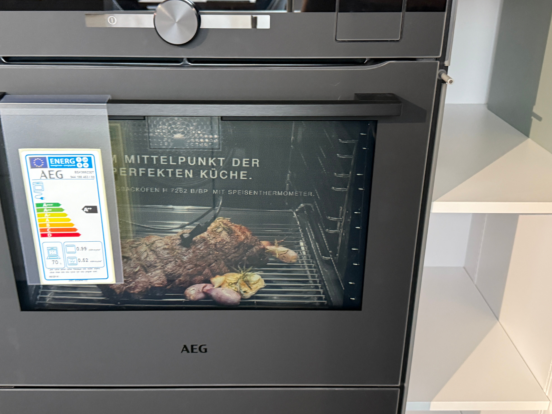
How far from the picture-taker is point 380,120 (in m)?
0.71

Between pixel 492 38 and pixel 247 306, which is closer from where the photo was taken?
pixel 247 306

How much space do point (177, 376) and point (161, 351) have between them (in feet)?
0.17

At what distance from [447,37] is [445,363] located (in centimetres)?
63

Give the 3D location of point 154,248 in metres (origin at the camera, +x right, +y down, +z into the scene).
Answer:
(-0.18, 0.06, 0.79)

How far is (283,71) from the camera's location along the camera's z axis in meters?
0.69

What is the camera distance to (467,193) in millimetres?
797

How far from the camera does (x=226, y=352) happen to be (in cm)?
85

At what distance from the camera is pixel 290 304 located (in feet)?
2.72

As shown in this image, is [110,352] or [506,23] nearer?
[110,352]

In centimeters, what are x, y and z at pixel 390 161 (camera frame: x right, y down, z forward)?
(15, -6, 73)

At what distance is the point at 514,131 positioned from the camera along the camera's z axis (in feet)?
3.48

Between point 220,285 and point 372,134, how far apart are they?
0.32 metres

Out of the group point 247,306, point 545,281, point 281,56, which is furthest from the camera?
point 545,281

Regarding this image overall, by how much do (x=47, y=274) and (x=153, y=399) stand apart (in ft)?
0.89

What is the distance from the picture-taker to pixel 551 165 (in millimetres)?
909

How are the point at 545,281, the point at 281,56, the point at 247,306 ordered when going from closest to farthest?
the point at 281,56, the point at 247,306, the point at 545,281

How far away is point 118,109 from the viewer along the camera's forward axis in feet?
2.23

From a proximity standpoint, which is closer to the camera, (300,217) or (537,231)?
(300,217)

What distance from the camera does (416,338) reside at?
3.66 feet

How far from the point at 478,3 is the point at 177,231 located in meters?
0.81

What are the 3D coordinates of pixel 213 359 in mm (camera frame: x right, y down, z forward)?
(-99, 240, 860)

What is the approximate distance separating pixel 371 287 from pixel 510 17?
0.66 meters
